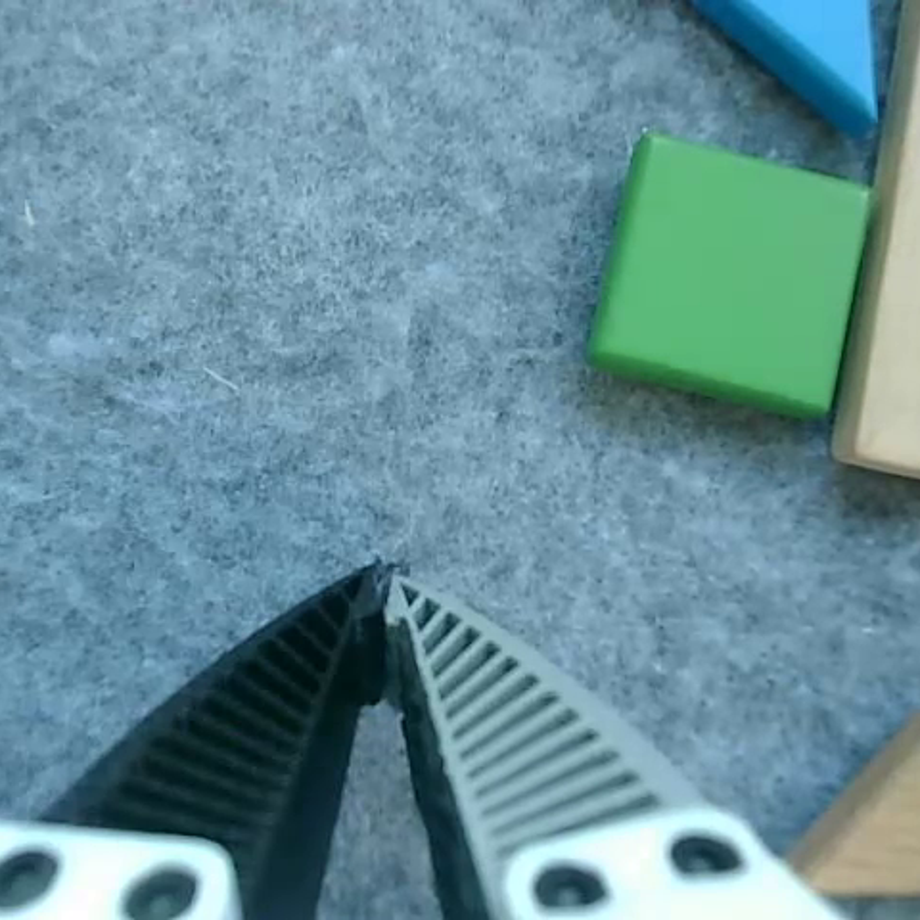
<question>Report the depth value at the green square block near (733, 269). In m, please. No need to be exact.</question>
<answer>0.13 m</answer>
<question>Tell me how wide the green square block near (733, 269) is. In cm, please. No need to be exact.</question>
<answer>4 cm</answer>
